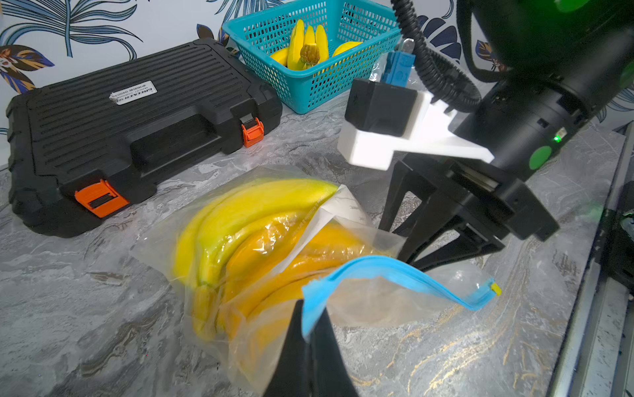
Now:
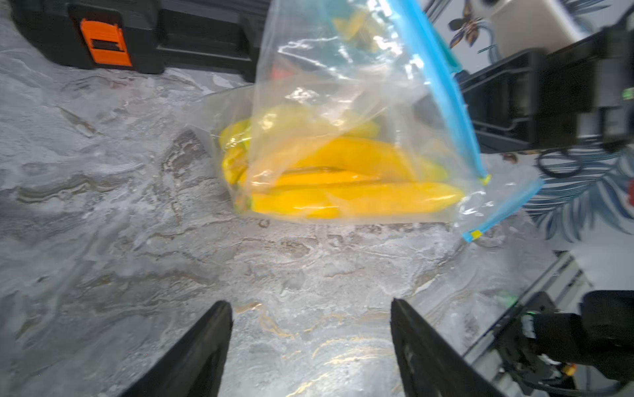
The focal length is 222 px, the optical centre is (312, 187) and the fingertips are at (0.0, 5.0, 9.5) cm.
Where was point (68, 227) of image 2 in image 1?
[132, 379]
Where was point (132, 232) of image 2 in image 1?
[186, 353]
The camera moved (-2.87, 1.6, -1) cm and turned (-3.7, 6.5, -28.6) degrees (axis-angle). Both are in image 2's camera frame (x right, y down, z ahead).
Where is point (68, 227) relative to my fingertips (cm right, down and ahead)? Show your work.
In image 1: (132, 379)
Lens distortion: small, but non-square pixels can throw off triangulation
Depth ≈ 21.6 cm
Right of the camera ≈ -23.8 cm
Down from the camera ≈ 3.7 cm
Offset = (right, down, depth) - fingertips = (-23.8, 3.7, 21.6) - (0.0, 5.0, 9.5) = (-23.8, -1.3, 12.1) cm
Between the fingers? no
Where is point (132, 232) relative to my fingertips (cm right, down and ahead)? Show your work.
In image 1: (186, 353)
Lens distortion: small, but non-square pixels can throw off triangulation
Depth ≈ 23.4 cm
Right of the camera ≈ -19.0 cm
Down from the camera ≈ 4.5 cm
Offset = (right, down, depth) - fingertips = (-19.0, 4.5, 23.4) - (0.0, 5.0, 9.5) = (-19.0, -0.5, 13.9) cm
Between the fingers? no
